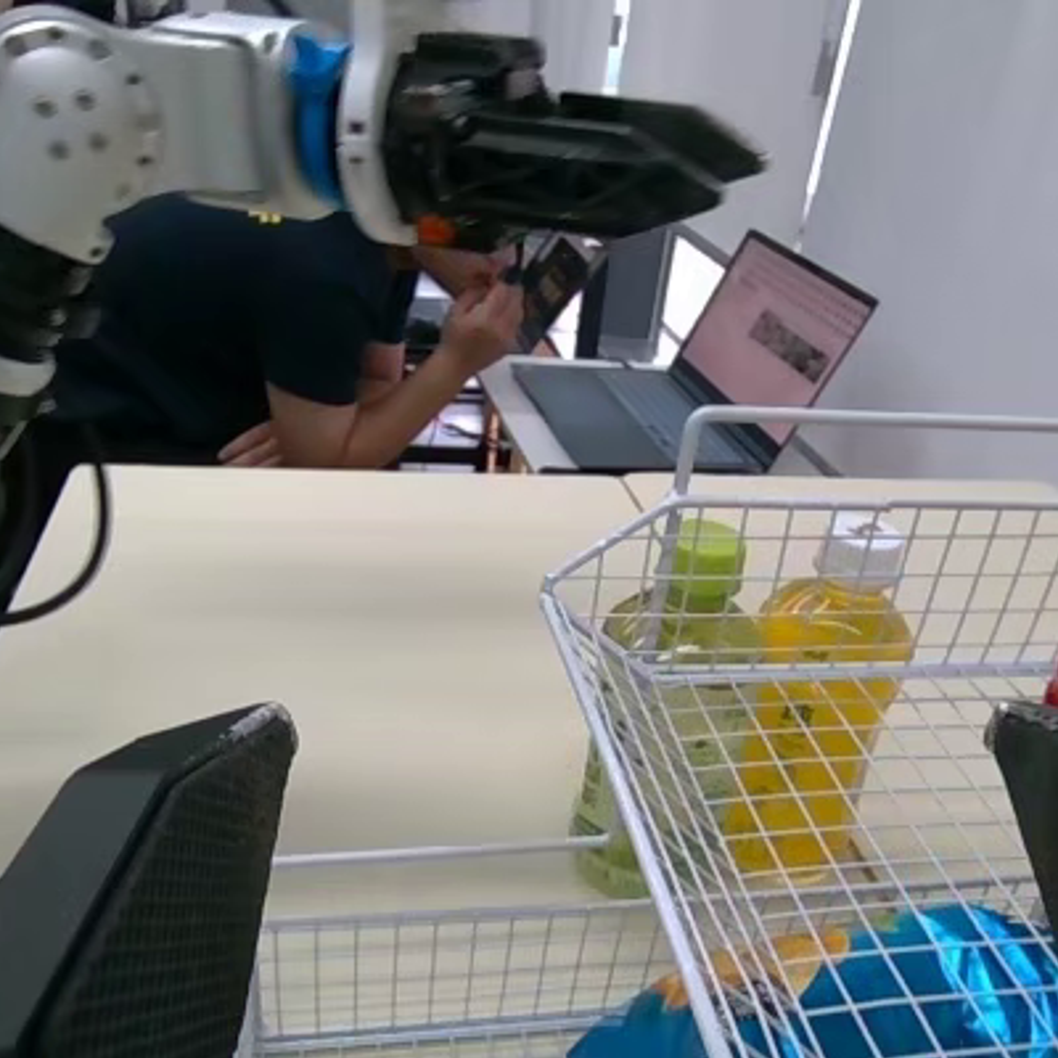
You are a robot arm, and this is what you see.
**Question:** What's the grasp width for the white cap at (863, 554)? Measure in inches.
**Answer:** 1.2 inches

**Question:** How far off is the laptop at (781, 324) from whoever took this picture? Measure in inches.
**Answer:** 49.0 inches

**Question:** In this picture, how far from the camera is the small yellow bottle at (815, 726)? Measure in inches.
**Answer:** 15.3 inches

